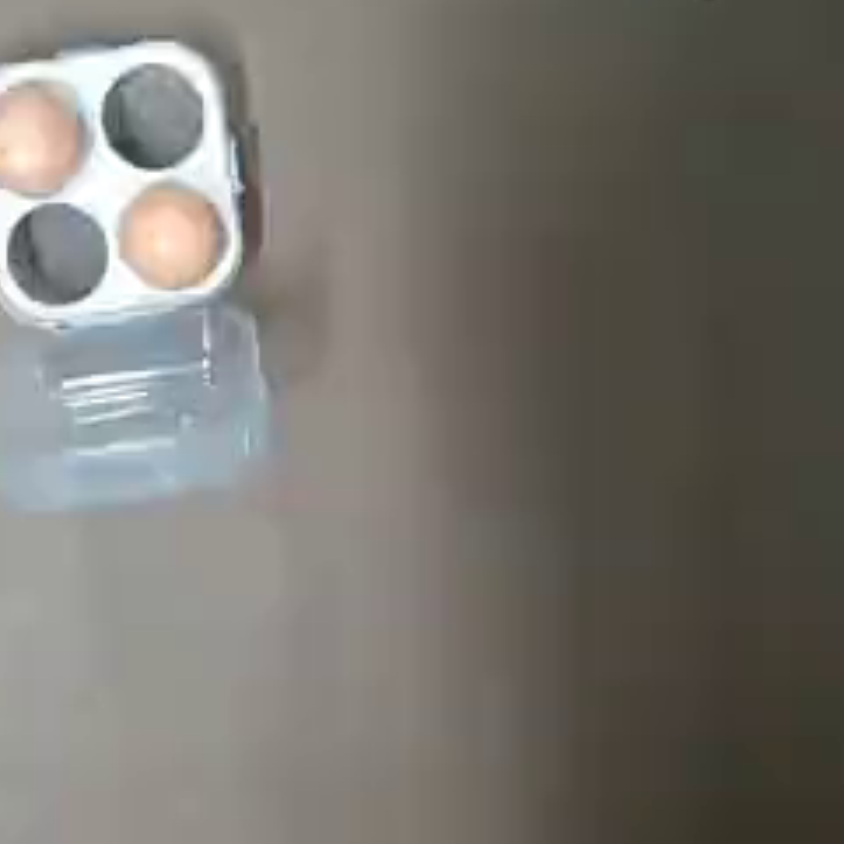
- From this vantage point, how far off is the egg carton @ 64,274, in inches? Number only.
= 21.9
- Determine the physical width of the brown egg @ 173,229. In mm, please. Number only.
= 40
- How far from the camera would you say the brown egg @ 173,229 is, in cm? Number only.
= 51.6
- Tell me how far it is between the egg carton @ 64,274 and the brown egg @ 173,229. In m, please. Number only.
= 0.061
